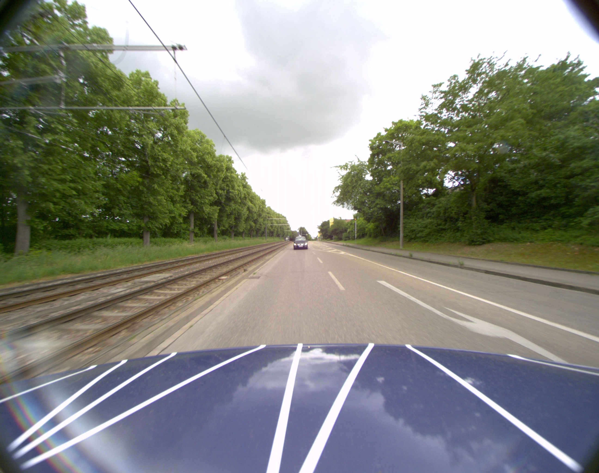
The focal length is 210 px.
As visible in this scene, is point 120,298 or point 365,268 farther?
point 365,268

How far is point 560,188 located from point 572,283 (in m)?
7.21

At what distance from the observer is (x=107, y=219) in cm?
1743

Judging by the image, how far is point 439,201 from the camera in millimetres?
20573

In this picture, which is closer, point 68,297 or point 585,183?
point 68,297

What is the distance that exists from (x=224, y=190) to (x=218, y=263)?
21.7 metres

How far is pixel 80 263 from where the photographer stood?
9.53m

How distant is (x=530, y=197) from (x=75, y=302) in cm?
2069

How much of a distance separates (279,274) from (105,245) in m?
13.5

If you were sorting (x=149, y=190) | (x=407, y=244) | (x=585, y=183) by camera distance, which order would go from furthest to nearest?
(x=407, y=244) > (x=149, y=190) > (x=585, y=183)

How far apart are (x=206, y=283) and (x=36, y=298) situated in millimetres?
4831

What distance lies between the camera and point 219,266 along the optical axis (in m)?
12.6

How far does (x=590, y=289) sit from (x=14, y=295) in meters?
17.4

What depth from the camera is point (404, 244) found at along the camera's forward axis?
23.4 meters

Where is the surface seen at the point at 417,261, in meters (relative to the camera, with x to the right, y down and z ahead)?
(7.54, 1.44, 13.60)

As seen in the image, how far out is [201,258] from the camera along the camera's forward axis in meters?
17.7

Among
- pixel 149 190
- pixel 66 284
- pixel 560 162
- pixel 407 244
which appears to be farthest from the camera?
pixel 407 244

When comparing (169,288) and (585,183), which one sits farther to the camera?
(585,183)

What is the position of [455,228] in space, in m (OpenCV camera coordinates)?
(13.37, -0.88, 18.20)

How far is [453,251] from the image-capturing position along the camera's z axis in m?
15.4

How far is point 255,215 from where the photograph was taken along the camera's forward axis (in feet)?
164

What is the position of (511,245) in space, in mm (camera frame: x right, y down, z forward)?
(12531, 405, 12482)

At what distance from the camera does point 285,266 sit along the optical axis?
1203 centimetres
